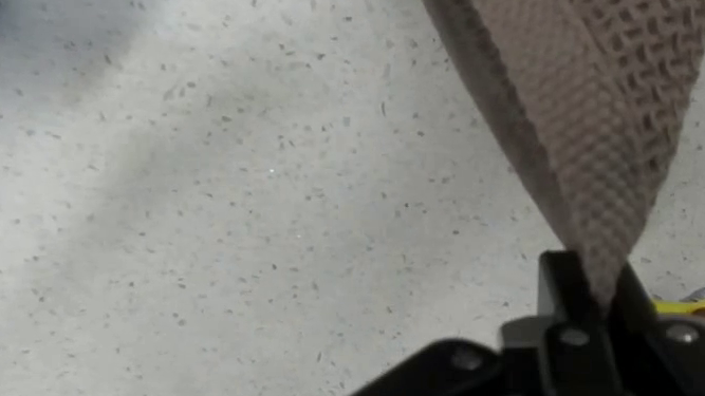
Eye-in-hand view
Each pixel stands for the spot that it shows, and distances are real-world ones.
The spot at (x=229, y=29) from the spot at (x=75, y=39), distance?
56 mm or so.

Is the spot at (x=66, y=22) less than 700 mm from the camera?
yes

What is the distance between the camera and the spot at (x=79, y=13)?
The depth is 283 mm.

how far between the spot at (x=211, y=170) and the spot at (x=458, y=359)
204 mm or so.

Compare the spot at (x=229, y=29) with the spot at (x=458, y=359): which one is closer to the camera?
The spot at (x=458, y=359) is closer to the camera.

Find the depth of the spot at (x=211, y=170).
Somewhere near 306 mm.

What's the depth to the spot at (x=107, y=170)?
I'd say 313 mm.

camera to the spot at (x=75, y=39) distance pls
288 mm from the camera.

